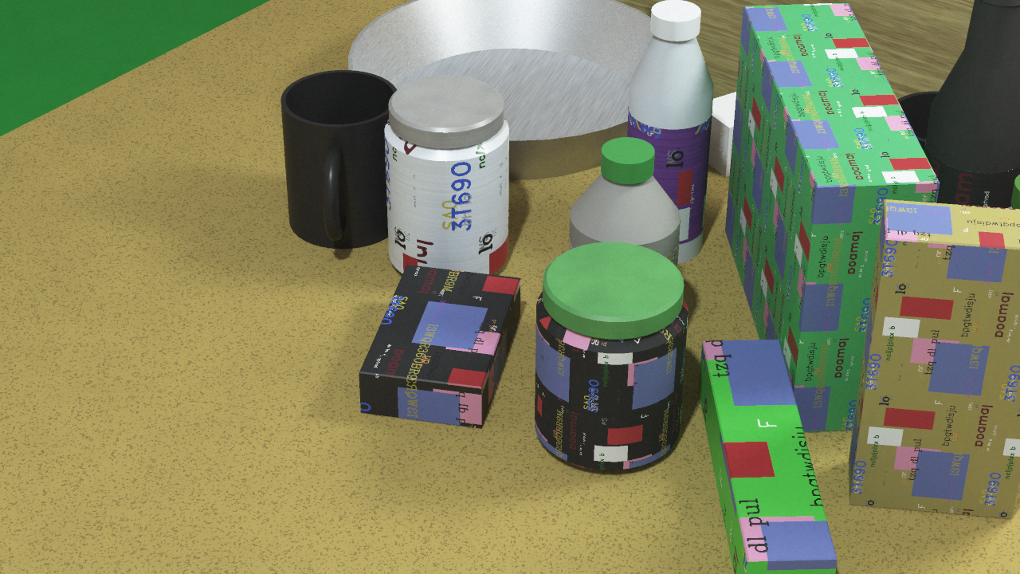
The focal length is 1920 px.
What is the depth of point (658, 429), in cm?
105.5
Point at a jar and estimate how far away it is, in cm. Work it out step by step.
Position in the image: (610, 355)
Opposite edges: (608, 470), (614, 243)
Apparent size = √((614 − 608)² + (470 − 243)²) = 227 px
True size ≈ 12.6 cm
Distance from the camera = focal length × true size ÷ apparent size = 1920 × 12.6 ÷ 227 = 106.6 cm
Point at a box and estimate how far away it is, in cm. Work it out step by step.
Position in the image: (762, 461)
Opposite edges: (713, 468), (807, 449)
Apparent size = √((807 − 713)² + (468 − 449)²) = 96 px
True size ≈ 5.3 cm
Distance from the camera = focal length × true size ÷ apparent size = 1920 × 5.3 ÷ 96 = 106.0 cm
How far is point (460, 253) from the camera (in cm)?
119.6
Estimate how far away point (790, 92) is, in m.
1.088
